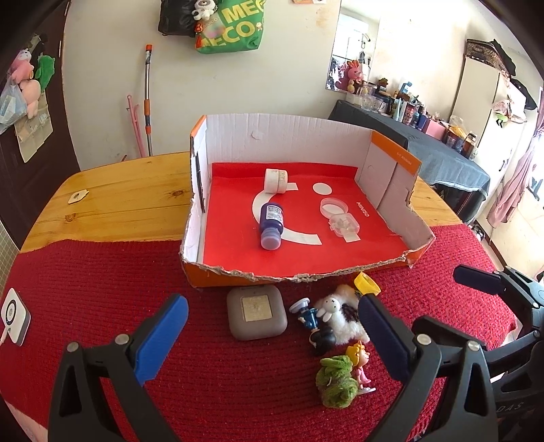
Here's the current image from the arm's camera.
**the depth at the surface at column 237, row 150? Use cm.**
30.1 centimetres

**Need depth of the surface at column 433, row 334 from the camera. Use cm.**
8.3 centimetres

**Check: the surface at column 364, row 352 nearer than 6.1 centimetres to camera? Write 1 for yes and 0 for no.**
0

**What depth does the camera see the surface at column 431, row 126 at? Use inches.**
38.2 inches

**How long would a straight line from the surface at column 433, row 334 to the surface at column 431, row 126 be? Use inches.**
61.3 inches

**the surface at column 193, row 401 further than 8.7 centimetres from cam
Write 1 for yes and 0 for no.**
1

